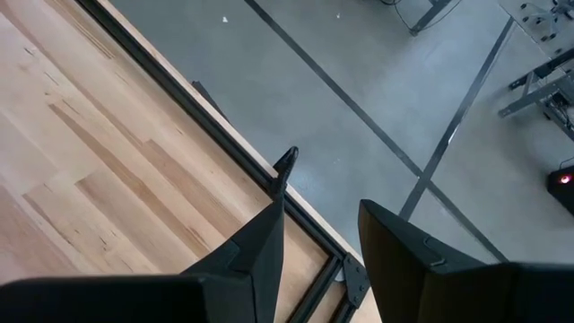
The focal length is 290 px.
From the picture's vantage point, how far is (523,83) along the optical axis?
288.5 cm

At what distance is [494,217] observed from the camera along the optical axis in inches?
80.66

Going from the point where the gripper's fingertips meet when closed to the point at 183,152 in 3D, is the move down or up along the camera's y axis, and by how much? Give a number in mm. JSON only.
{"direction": "up", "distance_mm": 35}

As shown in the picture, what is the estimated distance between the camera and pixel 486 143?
2.371m

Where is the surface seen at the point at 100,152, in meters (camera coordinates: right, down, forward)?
(-0.264, -0.013, 0.396)

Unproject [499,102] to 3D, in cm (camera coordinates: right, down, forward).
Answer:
(195.6, -56.7, 273.4)

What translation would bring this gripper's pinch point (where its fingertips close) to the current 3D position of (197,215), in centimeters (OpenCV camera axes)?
(-14.7, 5.8, 30.8)

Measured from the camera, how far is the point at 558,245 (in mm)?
2236

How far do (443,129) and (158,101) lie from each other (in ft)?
7.277

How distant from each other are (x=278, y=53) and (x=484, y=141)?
1.828 meters

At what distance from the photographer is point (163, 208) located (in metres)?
0.402

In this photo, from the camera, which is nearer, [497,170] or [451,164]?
[451,164]

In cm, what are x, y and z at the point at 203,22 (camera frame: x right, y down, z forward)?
(-51.3, -80.0, 165.8)

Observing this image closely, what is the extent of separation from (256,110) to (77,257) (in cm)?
129.0

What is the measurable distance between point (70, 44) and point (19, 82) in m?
0.092

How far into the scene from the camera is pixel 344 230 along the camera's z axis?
1497 mm

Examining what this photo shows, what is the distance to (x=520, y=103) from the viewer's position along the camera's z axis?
254.0 cm

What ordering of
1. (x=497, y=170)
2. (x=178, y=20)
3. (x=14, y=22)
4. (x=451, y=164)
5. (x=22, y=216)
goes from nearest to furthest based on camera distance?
(x=22, y=216)
(x=14, y=22)
(x=178, y=20)
(x=451, y=164)
(x=497, y=170)

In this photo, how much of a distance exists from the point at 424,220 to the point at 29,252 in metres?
1.821

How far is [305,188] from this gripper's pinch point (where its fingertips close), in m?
1.395

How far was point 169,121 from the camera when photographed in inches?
17.90

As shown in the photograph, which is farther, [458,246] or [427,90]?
[427,90]

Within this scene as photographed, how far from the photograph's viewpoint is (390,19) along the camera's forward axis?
8.330 feet

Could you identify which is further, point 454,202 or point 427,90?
point 427,90

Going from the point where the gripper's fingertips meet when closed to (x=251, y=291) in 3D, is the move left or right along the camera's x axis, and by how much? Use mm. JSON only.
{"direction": "left", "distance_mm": 19}

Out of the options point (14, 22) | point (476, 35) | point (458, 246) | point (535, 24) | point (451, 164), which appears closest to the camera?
point (14, 22)

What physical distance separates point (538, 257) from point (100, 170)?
272.9cm
